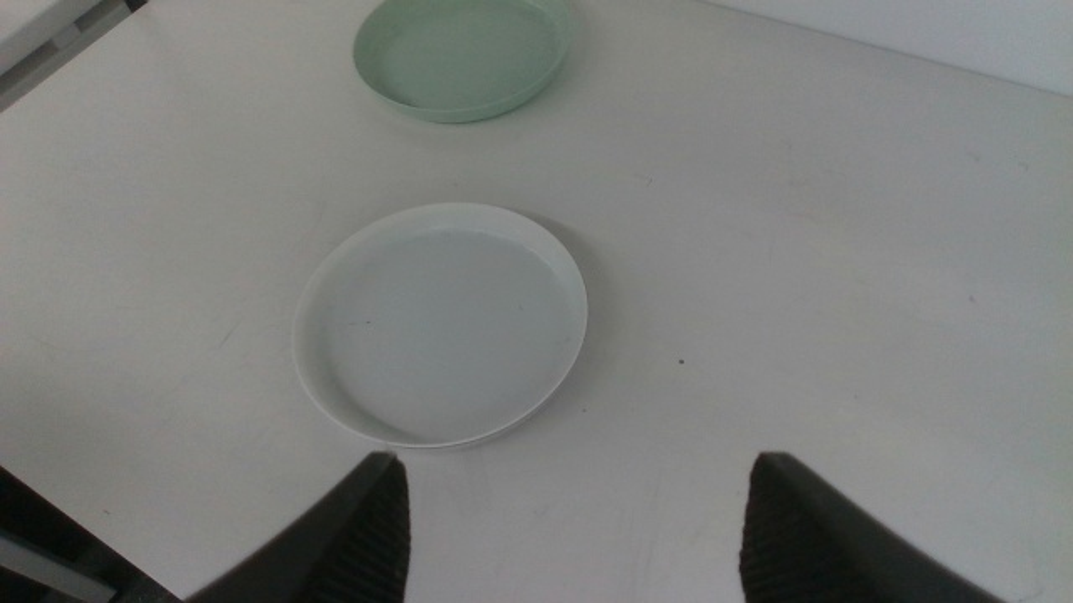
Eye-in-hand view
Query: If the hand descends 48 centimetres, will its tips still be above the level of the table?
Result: No
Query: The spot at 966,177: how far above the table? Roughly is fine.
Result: 0 centimetres
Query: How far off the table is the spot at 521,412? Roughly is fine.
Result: 2 centimetres
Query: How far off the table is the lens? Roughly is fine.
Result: 41 centimetres
